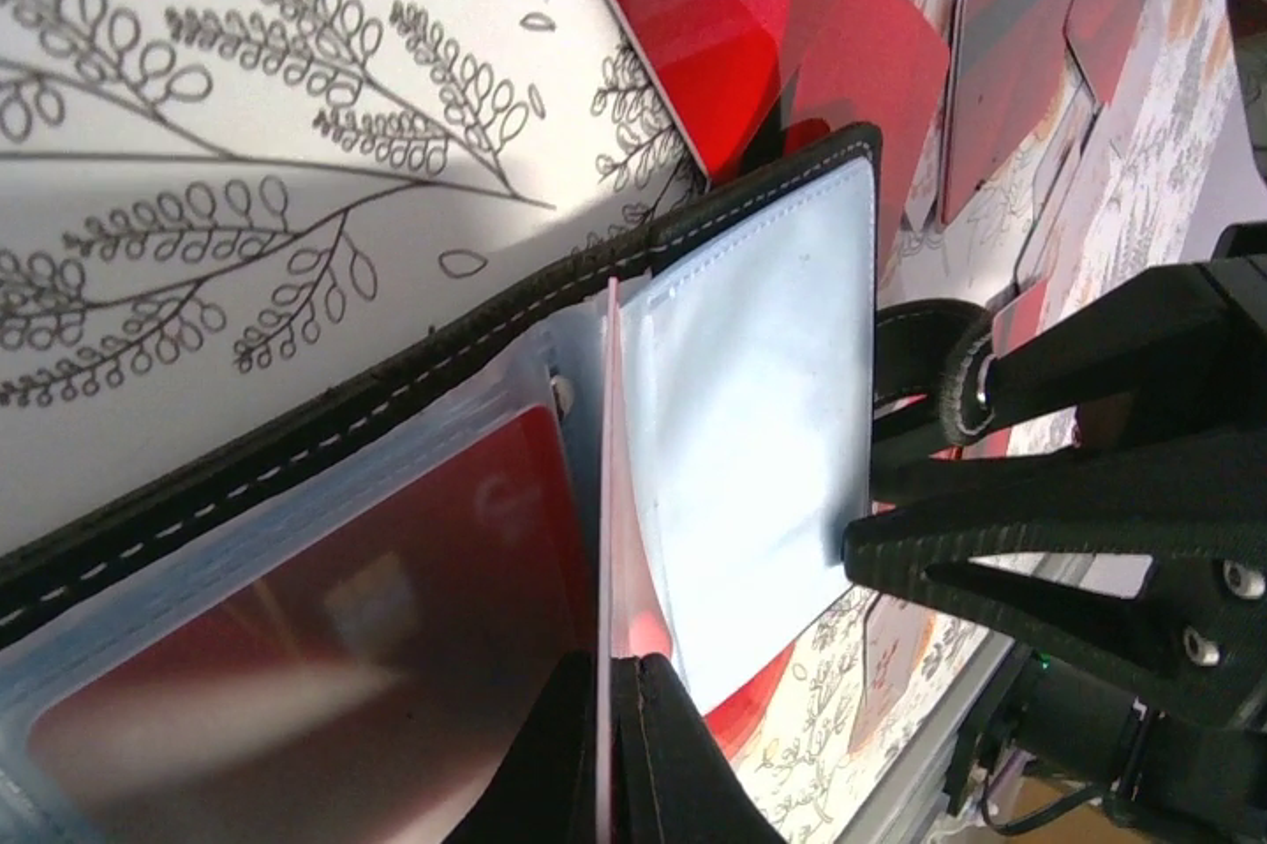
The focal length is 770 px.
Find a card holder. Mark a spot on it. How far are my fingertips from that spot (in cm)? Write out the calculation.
Where the fingertips would meet: pixel (617, 694), depth ≈ 9.5 cm
Card holder: pixel (20, 640), depth ≈ 6.1 cm
Forward = object depth - fingertip depth = 6.1 - 9.5 = -3.4 cm
Right of the fingertips ≈ -4.9 cm
Down from the fingertips ≈ -1.7 cm
Total distance = √(forward² + right² + down²) = √((-3.4)² + (-4.9)² + (-1.7)²) = 6.2 cm
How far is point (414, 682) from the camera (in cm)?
9.4
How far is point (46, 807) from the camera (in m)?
0.065
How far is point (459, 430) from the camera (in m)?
0.088
